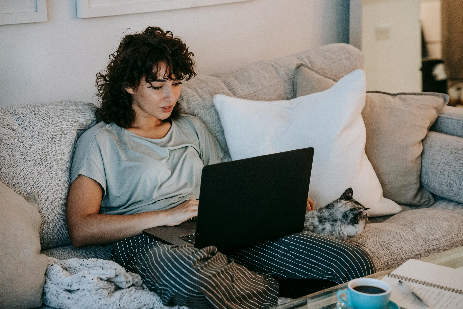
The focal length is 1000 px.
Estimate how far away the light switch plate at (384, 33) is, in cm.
479.4
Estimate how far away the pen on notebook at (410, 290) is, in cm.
284.5
